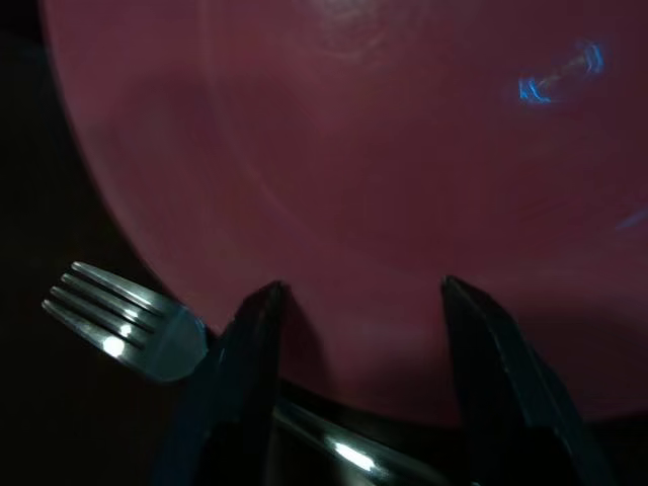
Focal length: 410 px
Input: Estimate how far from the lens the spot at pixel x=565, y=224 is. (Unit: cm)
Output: 10.4 cm
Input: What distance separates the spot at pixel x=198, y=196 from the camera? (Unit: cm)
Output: 12.6 cm
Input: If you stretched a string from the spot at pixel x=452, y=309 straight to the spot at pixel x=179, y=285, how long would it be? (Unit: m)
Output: 0.077 m
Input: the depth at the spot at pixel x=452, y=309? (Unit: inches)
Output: 3.9 in
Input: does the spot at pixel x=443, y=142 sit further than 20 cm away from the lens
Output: No
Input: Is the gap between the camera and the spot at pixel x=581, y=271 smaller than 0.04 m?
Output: No
